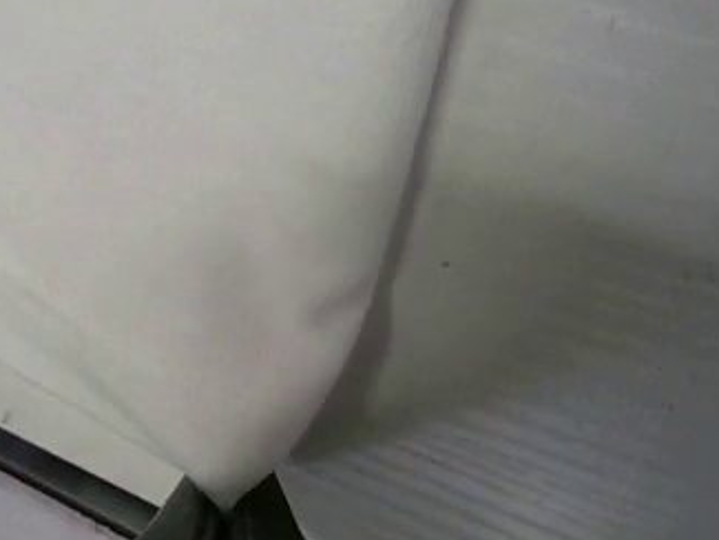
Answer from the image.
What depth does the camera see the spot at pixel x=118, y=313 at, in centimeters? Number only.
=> 13.6
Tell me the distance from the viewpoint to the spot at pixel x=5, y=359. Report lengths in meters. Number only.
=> 0.167
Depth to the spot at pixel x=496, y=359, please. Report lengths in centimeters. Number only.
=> 11.0
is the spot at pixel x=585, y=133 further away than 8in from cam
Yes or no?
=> No.
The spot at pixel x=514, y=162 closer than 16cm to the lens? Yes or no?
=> Yes.
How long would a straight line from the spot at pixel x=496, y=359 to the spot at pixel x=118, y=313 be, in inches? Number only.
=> 2.4
